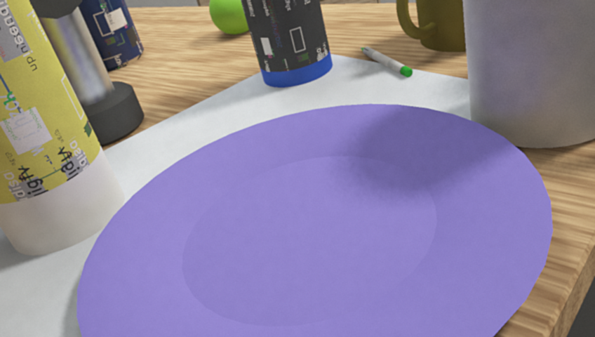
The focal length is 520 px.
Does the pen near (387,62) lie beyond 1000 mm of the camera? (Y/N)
N

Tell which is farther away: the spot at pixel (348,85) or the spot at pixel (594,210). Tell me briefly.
Looks like the spot at pixel (348,85).

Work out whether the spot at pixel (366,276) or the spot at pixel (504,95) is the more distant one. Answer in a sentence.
It would be the spot at pixel (504,95).

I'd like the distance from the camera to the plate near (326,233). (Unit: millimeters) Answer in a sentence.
Its depth is about 269 mm.

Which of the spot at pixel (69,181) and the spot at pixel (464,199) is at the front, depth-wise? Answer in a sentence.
The spot at pixel (464,199) is in front.

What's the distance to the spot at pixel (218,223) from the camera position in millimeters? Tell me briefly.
About 299 mm.

